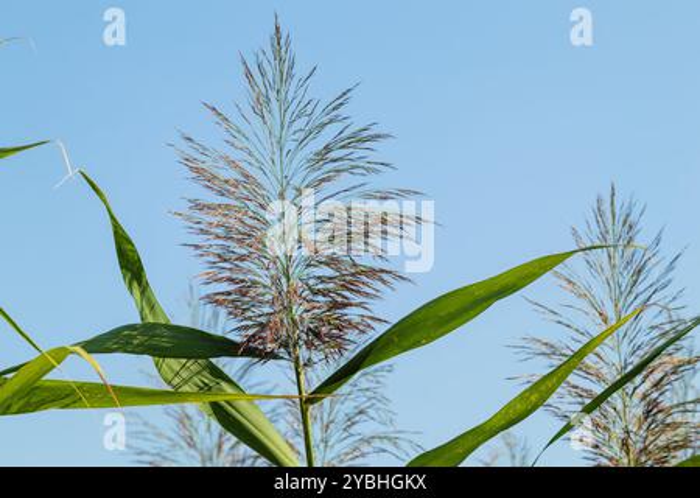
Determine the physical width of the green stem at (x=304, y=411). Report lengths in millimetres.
8 mm.
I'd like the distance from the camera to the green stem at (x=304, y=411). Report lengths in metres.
1.452 m.
